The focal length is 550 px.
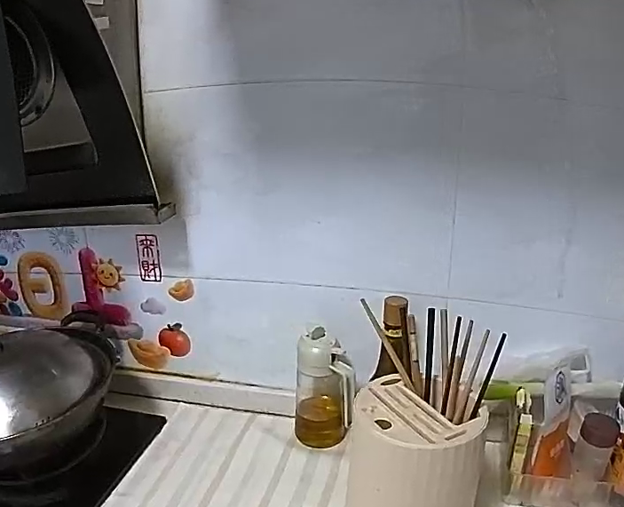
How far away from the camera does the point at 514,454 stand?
0.641 meters

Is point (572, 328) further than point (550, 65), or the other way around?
point (572, 328)

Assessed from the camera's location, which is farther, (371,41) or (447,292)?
(447,292)

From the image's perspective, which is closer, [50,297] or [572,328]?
[572,328]

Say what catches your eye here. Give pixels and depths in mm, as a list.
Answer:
- cream utensil holder (414, 488): 496 mm
- wok (15, 400): 663 mm
- oil bottle (321, 391): 755 mm

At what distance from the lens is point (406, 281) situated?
2.470ft

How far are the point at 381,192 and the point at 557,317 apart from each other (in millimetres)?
301

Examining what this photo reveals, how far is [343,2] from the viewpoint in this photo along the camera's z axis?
0.653 meters

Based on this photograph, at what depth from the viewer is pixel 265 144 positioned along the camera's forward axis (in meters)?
0.744

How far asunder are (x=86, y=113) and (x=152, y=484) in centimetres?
52.0

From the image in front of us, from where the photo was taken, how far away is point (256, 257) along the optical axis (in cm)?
80.4

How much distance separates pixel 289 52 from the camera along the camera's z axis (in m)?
0.693

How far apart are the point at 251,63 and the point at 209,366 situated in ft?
1.622

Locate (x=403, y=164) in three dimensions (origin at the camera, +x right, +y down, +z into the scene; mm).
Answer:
(118, -119, 703)

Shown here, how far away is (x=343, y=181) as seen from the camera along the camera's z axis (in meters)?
0.734

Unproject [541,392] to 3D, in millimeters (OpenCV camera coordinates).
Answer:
(297, 168, 638)

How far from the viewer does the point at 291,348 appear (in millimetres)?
838

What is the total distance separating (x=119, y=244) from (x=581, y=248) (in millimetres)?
701
